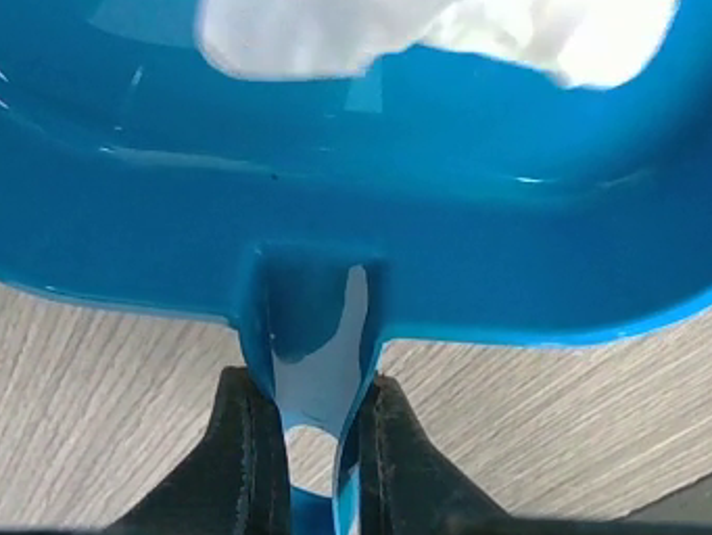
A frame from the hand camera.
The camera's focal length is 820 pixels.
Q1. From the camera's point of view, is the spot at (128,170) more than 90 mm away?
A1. Yes

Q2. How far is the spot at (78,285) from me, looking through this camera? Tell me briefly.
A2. Maybe 109 mm.

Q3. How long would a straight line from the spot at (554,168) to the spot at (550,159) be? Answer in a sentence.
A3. I get 2 mm.

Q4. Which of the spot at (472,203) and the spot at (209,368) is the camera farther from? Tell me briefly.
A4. Probably the spot at (209,368).

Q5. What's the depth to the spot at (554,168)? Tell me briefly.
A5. Around 122 mm.

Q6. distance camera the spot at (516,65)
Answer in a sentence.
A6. The camera is 110 mm from the spot at (516,65).

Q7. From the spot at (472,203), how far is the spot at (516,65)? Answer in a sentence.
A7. My estimate is 22 mm.

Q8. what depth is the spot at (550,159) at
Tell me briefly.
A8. About 121 mm.

